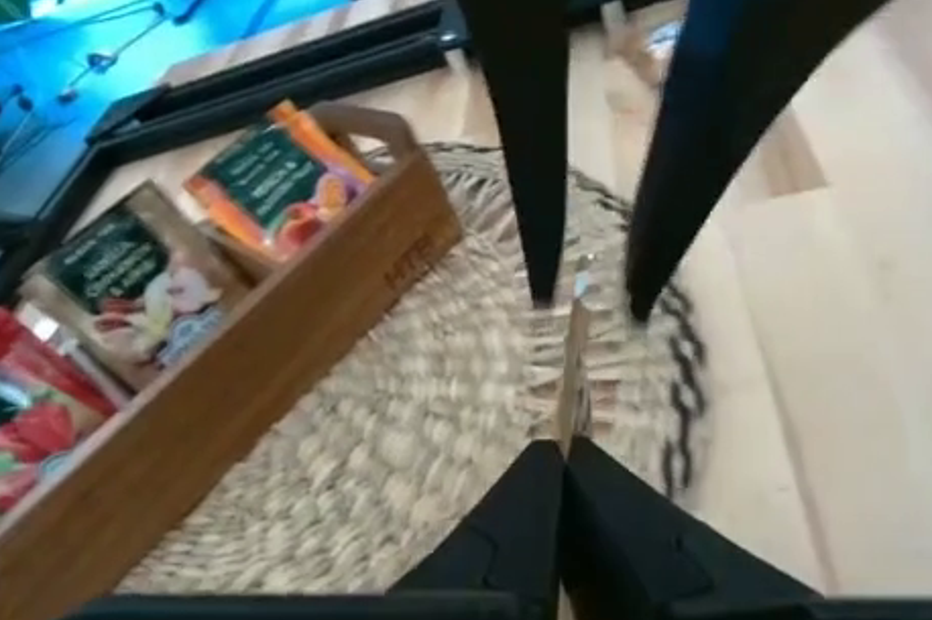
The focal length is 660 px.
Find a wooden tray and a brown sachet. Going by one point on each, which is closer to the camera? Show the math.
Wooden tray: pixel (53, 560), depth ≈ 22.8 cm
Brown sachet: pixel (139, 287), depth ≈ 27.7 cm
Depths: 22.8 < 27.7
Answer: wooden tray
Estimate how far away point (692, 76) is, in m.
0.109
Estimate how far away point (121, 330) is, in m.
0.274
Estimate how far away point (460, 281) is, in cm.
30.2
